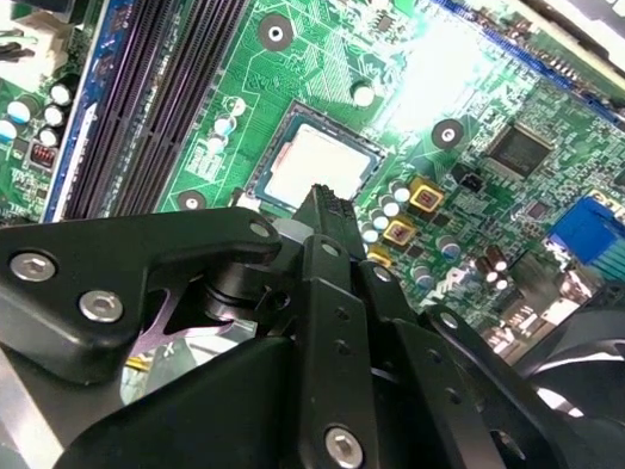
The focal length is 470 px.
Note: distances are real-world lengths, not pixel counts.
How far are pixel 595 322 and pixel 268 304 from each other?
11.8 cm

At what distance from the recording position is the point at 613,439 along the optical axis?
0.14m

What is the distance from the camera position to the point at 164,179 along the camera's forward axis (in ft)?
0.62

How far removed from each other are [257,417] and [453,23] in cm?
14.9

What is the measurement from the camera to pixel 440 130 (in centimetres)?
18.5

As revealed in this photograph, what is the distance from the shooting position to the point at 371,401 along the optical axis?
0.07m

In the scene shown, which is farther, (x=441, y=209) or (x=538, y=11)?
(x=441, y=209)

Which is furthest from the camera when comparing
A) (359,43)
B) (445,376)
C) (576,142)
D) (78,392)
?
(576,142)

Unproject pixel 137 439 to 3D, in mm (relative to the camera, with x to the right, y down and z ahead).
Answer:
(-22, 25, 56)

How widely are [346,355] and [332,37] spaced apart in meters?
0.12

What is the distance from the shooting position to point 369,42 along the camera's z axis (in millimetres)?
167

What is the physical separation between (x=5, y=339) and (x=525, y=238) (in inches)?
7.98

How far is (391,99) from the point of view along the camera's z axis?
17.8cm

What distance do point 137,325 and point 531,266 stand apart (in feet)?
0.61

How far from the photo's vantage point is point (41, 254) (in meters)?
0.07

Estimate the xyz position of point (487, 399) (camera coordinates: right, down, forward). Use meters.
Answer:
(0.040, 0.038, 0.109)

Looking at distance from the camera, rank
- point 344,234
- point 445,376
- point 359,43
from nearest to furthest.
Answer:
point 445,376
point 344,234
point 359,43

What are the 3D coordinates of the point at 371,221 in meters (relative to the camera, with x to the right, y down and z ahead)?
(0.024, -0.005, 0.199)

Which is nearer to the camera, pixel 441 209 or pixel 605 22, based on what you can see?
pixel 605 22

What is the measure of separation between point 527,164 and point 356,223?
0.274 ft

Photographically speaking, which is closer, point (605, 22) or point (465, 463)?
point (465, 463)

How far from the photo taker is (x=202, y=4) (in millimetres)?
155

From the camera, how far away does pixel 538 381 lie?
17.7 centimetres
